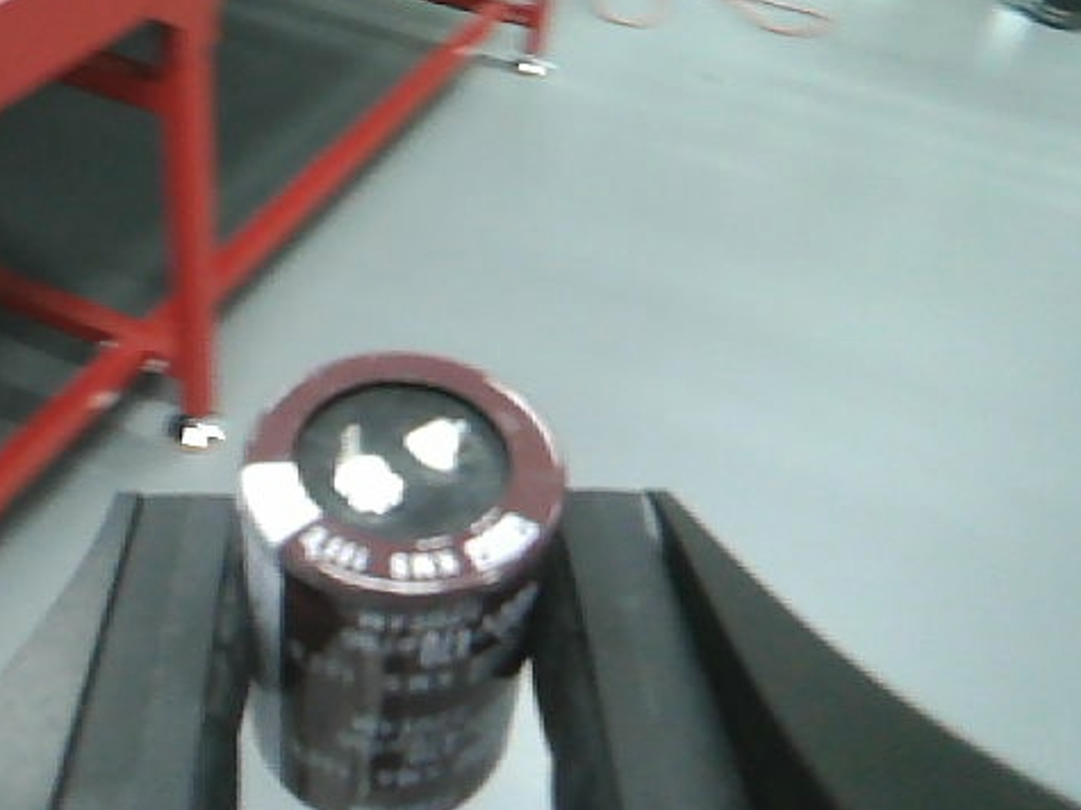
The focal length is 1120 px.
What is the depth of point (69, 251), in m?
1.908
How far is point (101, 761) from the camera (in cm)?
8.9
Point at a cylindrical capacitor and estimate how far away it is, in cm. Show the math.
Location: (399, 481)
Edges: (245, 554), (524, 621)
Apparent size = √((524 − 245)² + (621 − 554)²) = 287 px
Physical size ≈ 2.9 cm
Distance = focal length × physical size / apparent size = 1120 × 2.9 / 287 = 11.3 cm
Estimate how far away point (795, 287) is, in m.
1.904
